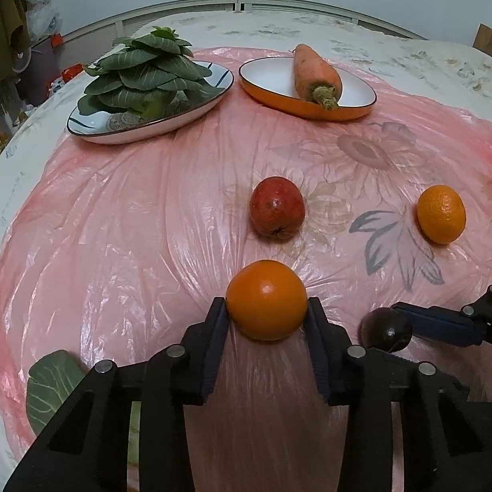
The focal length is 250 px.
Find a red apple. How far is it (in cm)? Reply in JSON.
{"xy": [277, 207], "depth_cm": 12.5}
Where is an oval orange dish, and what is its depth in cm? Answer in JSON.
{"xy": [263, 91], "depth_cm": 21.4}
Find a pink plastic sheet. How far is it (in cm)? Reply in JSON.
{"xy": [102, 219], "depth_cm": 12.8}
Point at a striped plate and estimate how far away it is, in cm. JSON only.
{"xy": [183, 117], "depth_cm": 17.8}
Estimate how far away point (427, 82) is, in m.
0.410
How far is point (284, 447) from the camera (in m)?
0.082
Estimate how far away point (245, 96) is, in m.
0.232
